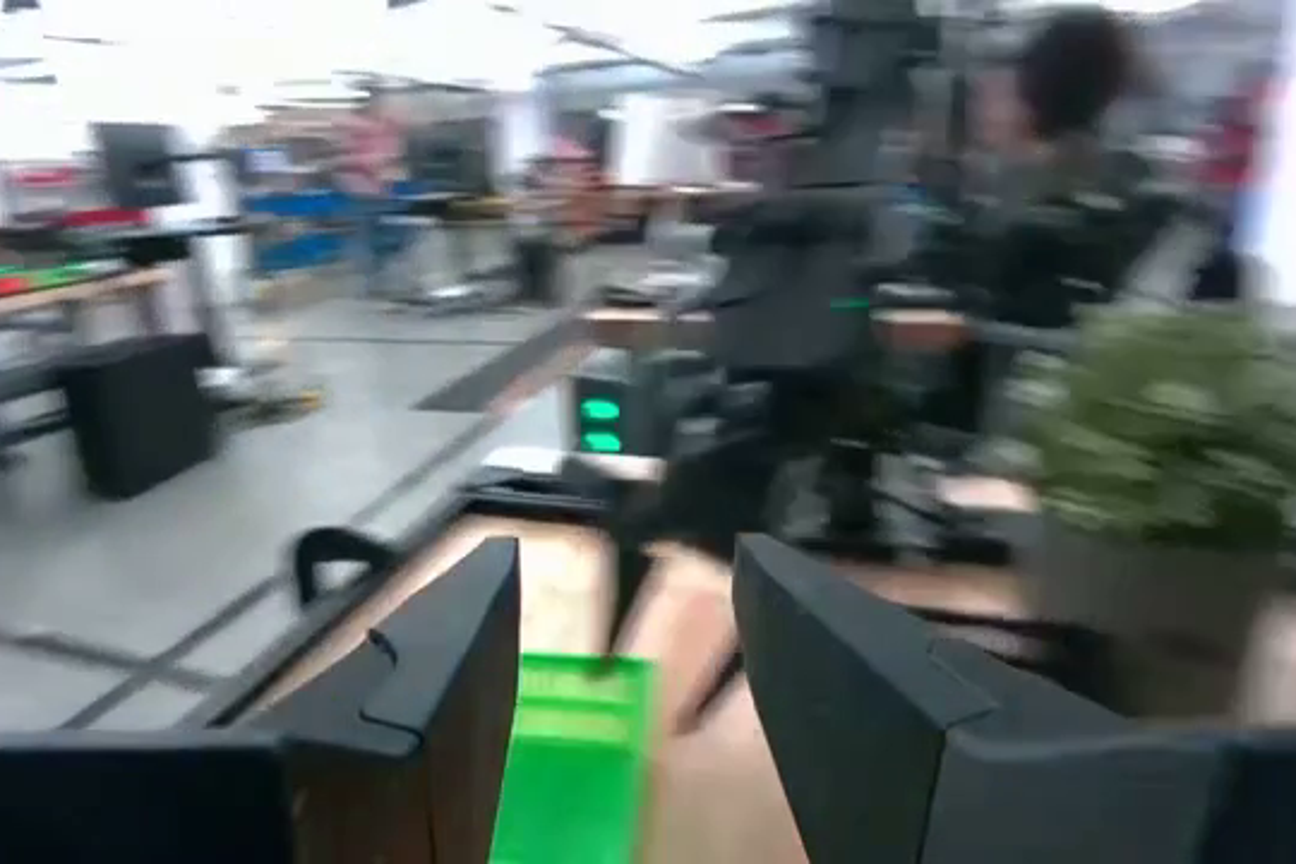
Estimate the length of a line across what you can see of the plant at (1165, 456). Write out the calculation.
Actual span: about 13.0 cm
Opposite edges: (1165, 310), (1165, 543)
Span in the image = 543 - 310 = 233 px
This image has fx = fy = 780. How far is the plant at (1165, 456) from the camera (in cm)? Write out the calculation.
Depth = focal length * actual span / span in the image = 780 * 13.0 / 233 = 43.5 cm
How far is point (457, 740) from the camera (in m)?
0.065
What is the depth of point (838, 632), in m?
0.075
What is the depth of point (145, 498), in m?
3.123
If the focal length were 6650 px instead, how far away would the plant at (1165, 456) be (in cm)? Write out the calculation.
Depth = focal length * actual span / span in the image = 6650 * 13.0 / 233 = 371.0 cm
